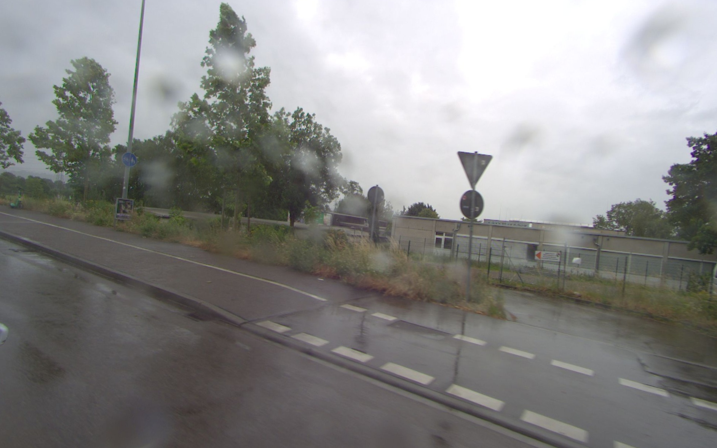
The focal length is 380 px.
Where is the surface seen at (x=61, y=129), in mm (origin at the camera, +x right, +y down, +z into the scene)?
(-15799, -4802, 20178)

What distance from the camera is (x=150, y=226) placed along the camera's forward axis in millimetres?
14112

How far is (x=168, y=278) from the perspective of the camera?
7278 millimetres

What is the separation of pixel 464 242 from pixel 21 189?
117 ft

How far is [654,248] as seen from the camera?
32.1 m

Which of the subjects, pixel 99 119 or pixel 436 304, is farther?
pixel 99 119

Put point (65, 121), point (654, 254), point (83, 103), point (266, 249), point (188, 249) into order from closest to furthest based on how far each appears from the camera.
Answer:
point (266, 249)
point (188, 249)
point (65, 121)
point (83, 103)
point (654, 254)

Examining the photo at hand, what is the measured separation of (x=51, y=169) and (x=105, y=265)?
15.7 metres

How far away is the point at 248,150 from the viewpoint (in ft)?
44.0

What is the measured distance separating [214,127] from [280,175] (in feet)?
101

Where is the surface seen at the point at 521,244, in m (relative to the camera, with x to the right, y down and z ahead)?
(16.21, 1.98, 37.11)

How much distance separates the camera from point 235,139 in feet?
48.6

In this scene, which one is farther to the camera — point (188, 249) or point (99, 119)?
point (99, 119)

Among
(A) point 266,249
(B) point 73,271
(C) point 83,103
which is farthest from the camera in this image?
(C) point 83,103

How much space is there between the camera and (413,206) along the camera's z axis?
233 feet

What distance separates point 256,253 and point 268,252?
1.15 feet

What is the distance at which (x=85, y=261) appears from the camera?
8304mm

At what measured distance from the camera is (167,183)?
55895 millimetres

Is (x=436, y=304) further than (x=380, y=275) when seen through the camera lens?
No

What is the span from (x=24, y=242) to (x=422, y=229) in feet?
117

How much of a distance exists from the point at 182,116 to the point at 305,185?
33669 millimetres

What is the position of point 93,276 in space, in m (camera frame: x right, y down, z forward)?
(-5.20, 0.99, 7.39)

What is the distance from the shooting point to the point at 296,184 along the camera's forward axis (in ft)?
163
